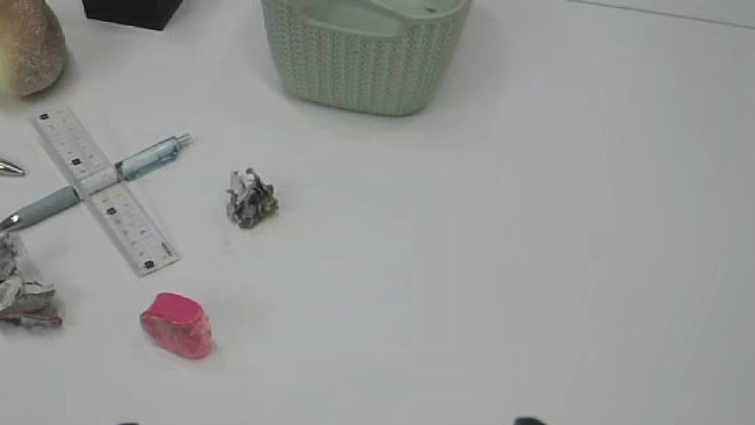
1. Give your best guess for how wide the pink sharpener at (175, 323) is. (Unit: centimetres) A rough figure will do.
4
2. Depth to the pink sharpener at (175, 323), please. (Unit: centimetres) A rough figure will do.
36
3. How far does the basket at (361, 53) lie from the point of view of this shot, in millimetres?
474
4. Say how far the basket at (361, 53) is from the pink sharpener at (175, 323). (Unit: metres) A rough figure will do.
0.24
